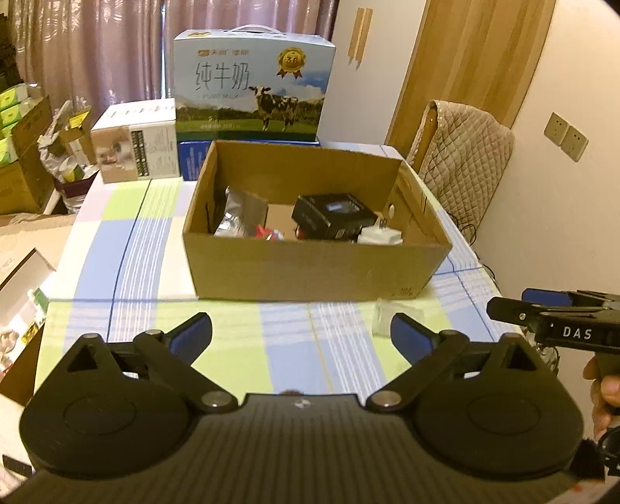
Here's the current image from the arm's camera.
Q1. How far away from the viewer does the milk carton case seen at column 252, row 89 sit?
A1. 43.7 cm

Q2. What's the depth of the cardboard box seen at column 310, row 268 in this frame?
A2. 34.1 cm

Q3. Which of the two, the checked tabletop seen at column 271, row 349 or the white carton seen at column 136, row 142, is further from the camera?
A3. the white carton

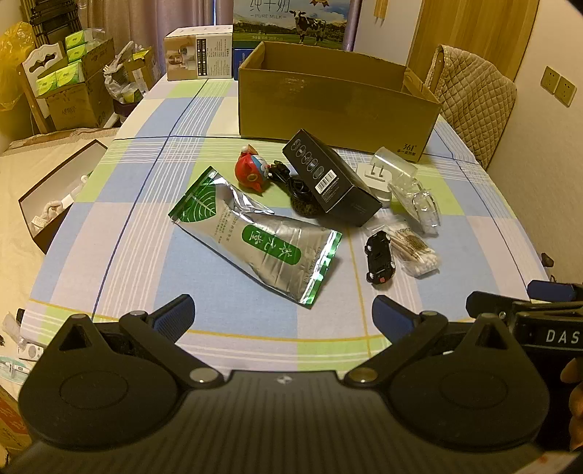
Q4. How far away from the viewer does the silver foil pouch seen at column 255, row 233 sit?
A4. 28.5 cm

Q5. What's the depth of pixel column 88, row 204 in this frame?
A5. 34.6 cm

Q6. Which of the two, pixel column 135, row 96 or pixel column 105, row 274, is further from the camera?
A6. pixel column 135, row 96

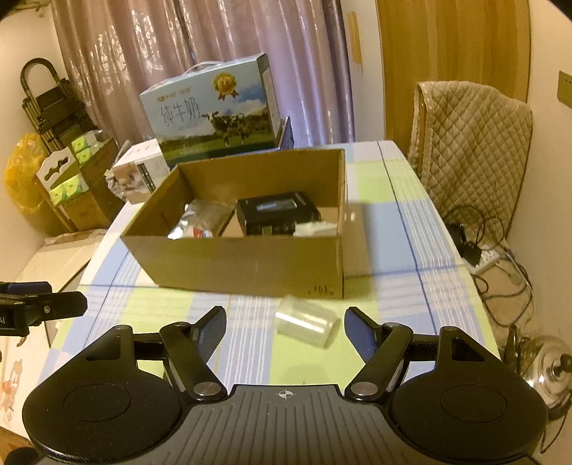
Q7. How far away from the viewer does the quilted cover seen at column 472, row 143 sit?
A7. 56.4 cm

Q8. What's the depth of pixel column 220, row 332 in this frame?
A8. 12.1 cm

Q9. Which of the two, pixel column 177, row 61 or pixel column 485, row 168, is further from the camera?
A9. pixel column 177, row 61

